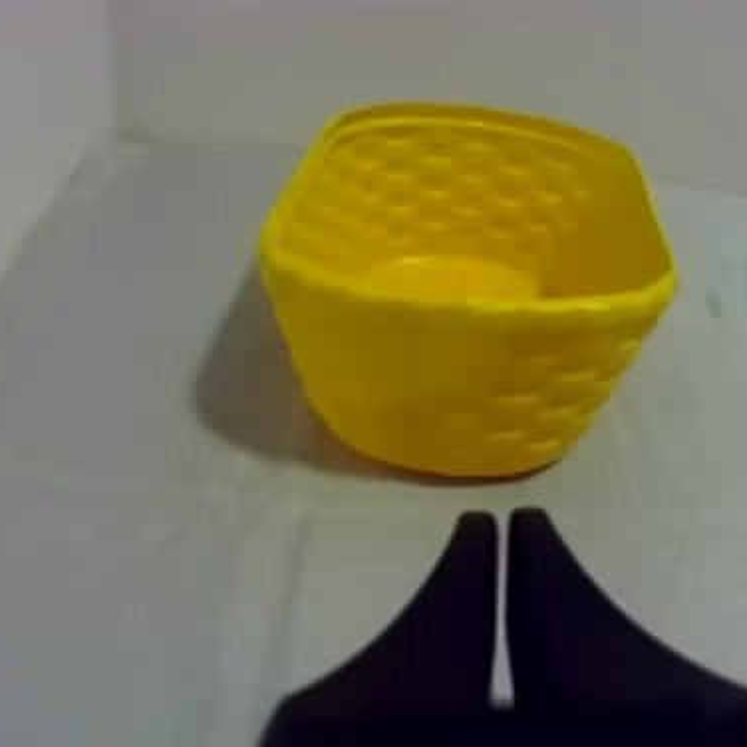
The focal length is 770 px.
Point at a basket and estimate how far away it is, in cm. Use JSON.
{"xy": [465, 263], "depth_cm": 53.6}
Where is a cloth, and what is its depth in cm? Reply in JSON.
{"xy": [118, 551], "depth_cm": 32.5}
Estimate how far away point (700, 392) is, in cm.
46.1
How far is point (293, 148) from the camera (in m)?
0.672
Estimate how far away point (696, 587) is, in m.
0.345
